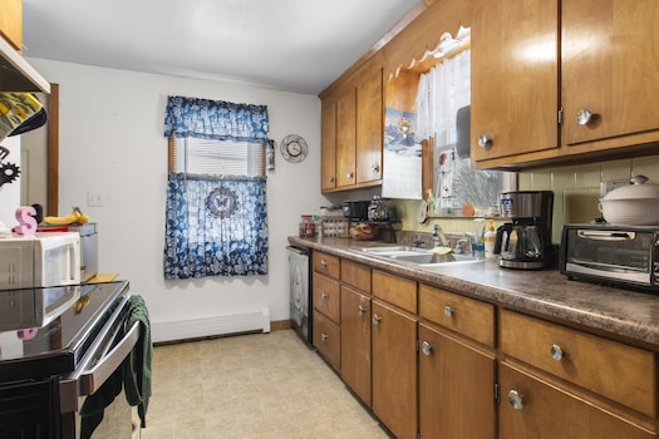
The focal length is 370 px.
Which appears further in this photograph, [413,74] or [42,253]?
[413,74]

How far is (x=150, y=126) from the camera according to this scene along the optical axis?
323 centimetres

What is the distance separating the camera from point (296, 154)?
12.1ft

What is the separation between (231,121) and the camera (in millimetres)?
3396

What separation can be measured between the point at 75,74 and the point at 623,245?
3.72 m

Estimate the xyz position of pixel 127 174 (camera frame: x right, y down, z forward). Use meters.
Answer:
(-1.70, -0.38, 3.20)

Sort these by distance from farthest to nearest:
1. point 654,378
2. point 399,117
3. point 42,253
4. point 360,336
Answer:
point 399,117 → point 360,336 → point 42,253 → point 654,378

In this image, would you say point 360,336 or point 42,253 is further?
point 360,336

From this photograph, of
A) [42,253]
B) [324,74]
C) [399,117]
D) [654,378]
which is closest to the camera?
[654,378]

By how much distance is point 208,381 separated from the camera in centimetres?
255

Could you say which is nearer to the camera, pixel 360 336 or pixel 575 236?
pixel 575 236

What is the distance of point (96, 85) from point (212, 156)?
40.8 inches

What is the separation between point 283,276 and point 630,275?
2992 mm

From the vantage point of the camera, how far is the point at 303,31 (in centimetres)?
241

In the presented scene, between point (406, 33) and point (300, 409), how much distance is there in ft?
7.60

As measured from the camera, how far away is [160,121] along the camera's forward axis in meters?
3.26

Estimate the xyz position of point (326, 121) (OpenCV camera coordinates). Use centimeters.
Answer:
(-2, -95, 352)

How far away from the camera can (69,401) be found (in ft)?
2.48

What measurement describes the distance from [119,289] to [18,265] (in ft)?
1.19

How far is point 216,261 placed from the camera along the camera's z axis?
3.38 meters

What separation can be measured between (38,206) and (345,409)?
223cm

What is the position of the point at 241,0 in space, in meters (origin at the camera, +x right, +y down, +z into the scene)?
(-0.49, -1.24, 2.07)

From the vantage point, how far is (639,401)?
751mm
